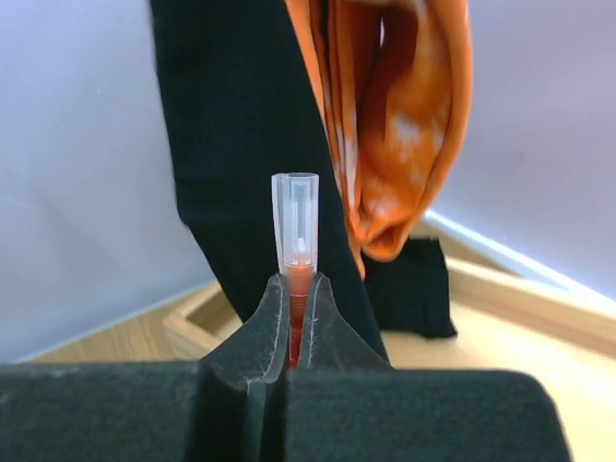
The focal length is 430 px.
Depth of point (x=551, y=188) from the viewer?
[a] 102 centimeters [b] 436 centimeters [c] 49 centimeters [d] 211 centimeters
c

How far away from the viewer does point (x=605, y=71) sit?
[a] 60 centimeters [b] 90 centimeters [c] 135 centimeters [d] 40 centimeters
d

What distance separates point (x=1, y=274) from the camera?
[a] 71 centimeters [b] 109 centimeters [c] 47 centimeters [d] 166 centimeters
c

